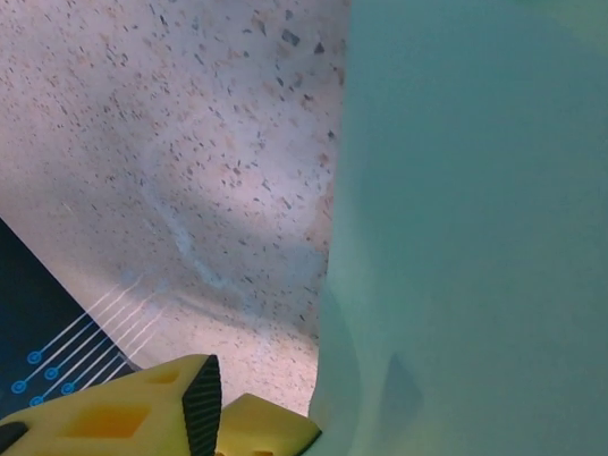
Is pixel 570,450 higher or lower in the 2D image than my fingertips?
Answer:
lower
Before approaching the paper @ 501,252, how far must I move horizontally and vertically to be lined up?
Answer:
right: 1.5 inches, up: 1.0 inches
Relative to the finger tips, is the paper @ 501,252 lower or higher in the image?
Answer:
higher
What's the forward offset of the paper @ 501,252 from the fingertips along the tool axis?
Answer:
0.3 inches
